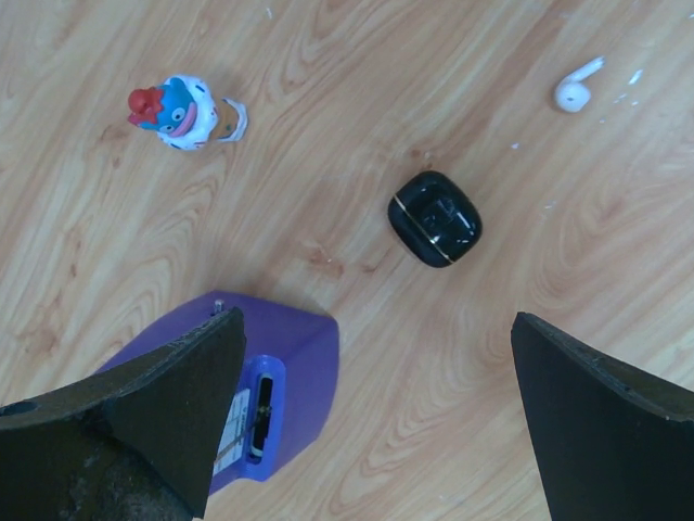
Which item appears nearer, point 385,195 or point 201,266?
point 385,195

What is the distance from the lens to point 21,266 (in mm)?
401

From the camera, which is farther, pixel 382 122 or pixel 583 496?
pixel 382 122

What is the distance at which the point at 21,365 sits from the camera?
419mm

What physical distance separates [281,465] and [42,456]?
0.245 m

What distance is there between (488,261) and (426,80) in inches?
4.46

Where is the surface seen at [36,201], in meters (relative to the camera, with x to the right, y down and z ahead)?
(-0.243, -0.046, 0.384)

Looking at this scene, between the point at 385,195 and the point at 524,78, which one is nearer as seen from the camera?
the point at 524,78

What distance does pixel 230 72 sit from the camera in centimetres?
31.5

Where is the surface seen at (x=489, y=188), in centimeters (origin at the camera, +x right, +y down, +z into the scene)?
(8.5, -4.3, 27.2)

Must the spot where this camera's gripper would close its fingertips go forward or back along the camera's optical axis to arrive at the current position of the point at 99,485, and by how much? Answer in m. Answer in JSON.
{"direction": "back", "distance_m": 0.074}

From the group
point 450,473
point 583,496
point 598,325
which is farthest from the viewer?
point 450,473

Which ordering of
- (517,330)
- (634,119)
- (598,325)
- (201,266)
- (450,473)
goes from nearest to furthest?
(517,330) < (634,119) < (598,325) < (450,473) < (201,266)

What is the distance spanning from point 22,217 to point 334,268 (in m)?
0.266

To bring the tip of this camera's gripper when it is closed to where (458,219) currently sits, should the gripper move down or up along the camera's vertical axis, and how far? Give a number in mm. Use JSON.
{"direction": "up", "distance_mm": 42}

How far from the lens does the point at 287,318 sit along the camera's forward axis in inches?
12.15

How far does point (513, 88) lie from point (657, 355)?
174 millimetres

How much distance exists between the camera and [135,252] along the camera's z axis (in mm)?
362

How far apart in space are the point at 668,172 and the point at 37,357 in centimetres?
48.4

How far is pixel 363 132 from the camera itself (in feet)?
0.958

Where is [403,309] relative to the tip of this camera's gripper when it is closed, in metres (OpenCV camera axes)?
(0.027, 0.013, 0.152)

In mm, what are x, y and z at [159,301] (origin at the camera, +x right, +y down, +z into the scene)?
(-139, 31, 362)

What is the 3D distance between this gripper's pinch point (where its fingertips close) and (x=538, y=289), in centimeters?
16.1

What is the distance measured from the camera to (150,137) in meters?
0.342

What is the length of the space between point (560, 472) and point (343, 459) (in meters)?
0.249

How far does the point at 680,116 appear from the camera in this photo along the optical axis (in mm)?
235

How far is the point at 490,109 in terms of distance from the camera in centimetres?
26.5
